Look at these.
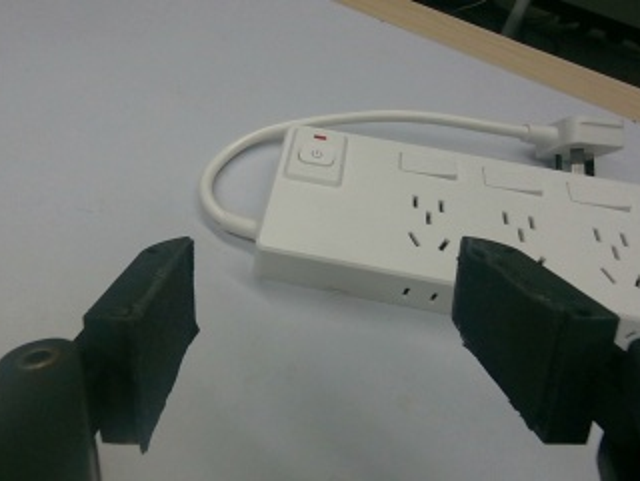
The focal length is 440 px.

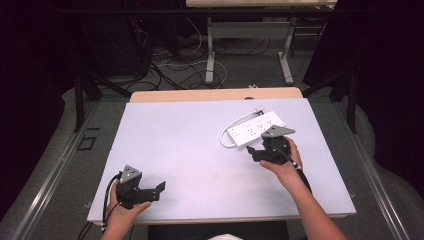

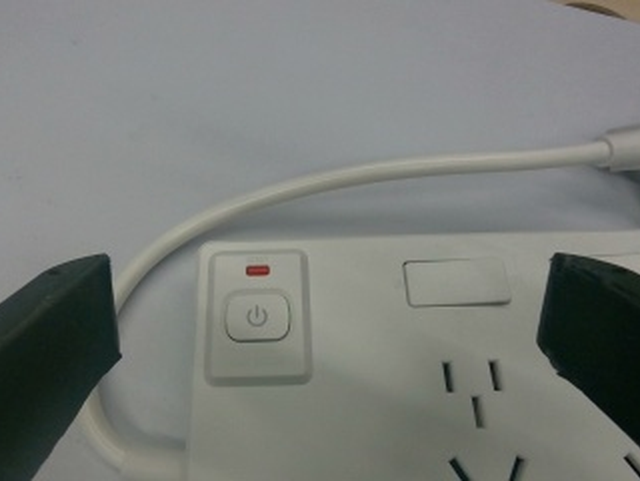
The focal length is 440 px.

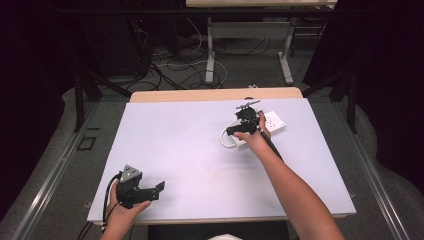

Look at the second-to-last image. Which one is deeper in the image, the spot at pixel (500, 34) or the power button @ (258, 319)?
The spot at pixel (500, 34)
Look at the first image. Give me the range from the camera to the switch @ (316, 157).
~22 cm
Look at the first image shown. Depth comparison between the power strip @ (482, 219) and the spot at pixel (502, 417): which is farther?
The power strip @ (482, 219)
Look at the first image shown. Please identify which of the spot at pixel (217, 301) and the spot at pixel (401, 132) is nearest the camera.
The spot at pixel (217, 301)
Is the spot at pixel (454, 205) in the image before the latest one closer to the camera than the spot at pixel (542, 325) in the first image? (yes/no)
No
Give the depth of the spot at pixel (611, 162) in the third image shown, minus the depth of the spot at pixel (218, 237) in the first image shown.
-6 cm
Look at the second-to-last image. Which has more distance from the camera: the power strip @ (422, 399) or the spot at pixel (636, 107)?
The spot at pixel (636, 107)
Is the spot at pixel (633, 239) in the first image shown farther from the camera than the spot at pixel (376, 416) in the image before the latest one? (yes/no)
Yes
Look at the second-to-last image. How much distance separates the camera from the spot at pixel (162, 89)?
~19 cm
